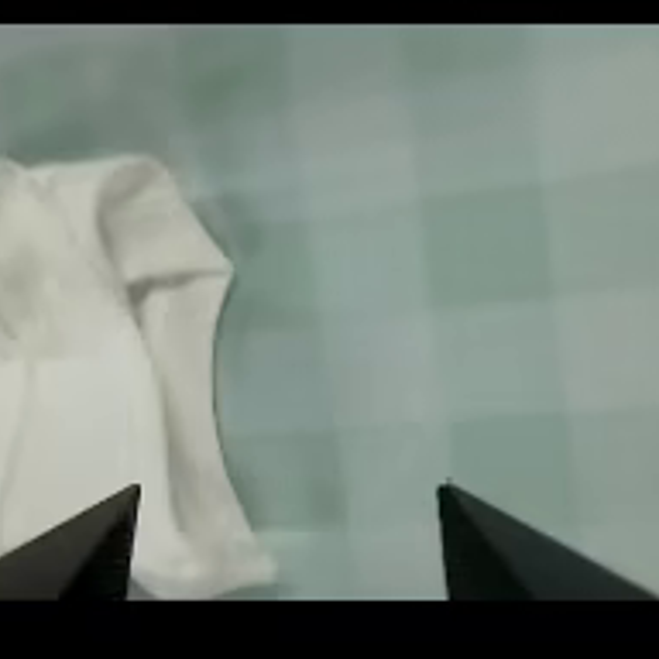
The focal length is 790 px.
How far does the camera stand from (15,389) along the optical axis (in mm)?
321

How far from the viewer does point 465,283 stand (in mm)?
273

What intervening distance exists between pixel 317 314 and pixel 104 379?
93 millimetres

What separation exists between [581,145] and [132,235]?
16.4 cm

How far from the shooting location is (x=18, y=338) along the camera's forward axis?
0.318m

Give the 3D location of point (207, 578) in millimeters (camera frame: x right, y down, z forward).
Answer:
(-48, 99, 307)

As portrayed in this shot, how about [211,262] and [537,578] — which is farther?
[211,262]

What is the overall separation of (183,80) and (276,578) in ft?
0.631

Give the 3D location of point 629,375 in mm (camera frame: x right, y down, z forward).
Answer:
(97, 15, 261)

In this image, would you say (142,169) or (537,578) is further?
(142,169)

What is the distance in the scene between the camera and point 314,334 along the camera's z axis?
28.6cm

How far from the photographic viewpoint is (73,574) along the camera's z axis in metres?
0.143

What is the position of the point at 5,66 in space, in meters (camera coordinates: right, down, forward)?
(-0.132, -0.107, 0.318)

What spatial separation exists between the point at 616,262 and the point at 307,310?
4.11 inches

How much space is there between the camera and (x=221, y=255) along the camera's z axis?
0.964 ft

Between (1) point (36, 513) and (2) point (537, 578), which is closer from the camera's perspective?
(2) point (537, 578)

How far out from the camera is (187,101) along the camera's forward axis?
296 millimetres

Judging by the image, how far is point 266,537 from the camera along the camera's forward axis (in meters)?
0.297

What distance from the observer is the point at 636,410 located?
0.261 metres

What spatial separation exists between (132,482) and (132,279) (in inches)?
3.22

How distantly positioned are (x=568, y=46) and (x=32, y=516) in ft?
0.892
